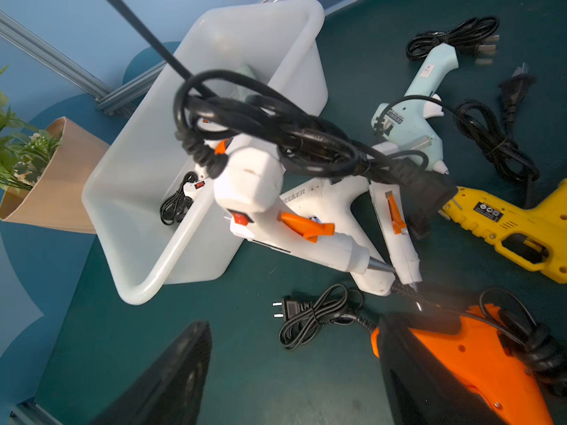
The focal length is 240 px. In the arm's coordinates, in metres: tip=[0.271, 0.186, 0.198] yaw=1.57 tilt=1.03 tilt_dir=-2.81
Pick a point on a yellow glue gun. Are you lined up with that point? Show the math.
Yellow glue gun: pixel (549, 227)
Where the gripper would land if lowered straight down: (379, 337)
Gap right in the image: about 0.149 m
Gap up in the image: about 0.073 m
Image right, in the arm's axes = (cos(yaw), sin(yaw)) = (cos(1.57), sin(1.57)) = (0.001, 1.000)
Image up, in the arm's axes = (-sin(yaw), cos(yaw)) = (-1.000, 0.001)
Move = gap right * image right + gap up * image up = 0.149 * (0.001, 1.000) + 0.073 * (-1.000, 0.001) = (-0.073, 0.149) m
New position = tip + move = (0.271, 0.186) + (-0.073, 0.149) = (0.198, 0.335) m
Distance to move = sqrt((-0.073)^2 + 0.149^2) = 0.166 m
Lined up (within 0.02 m)? 0.166 >= 0.02, so no
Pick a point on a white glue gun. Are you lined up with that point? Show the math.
White glue gun: pixel (247, 188)
Where the gripper would land if lowered straight down: (379, 337)
Gap right in the image: about -0.016 m
Gap up in the image: about 0.062 m
Image right, in the arm's axes = (cos(yaw), sin(yaw)) = (cos(1.57), sin(1.57)) = (0.001, 1.000)
Image up, in the arm's axes = (-sin(yaw), cos(yaw)) = (-1.000, 0.001)
Move = gap right * image right + gap up * image up = -0.016 * (0.001, 1.000) + 0.062 * (-1.000, 0.001) = (-0.062, -0.016) m
New position = tip + move = (0.271, 0.186) + (-0.062, -0.016) = (0.209, 0.170) m
Distance to move = sqrt((-0.062)^2 + (-0.016)^2) = 0.064 m
Lined up (within 0.02 m)? 0.064 >= 0.02, so no
